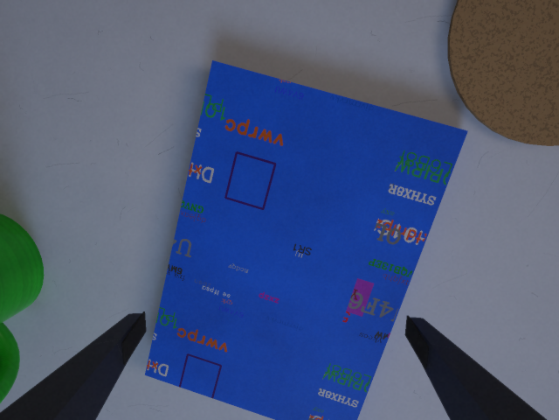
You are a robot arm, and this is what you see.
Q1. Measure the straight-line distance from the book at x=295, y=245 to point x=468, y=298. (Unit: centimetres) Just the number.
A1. 9.6

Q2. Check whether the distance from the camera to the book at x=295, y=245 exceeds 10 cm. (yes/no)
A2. yes

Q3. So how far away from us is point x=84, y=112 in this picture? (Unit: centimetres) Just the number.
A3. 22.1

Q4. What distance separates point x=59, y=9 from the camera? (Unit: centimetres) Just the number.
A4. 21.0

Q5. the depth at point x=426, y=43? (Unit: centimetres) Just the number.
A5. 19.0

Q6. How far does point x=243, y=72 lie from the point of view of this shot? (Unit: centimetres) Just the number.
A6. 19.1

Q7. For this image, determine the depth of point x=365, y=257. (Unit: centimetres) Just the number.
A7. 20.3

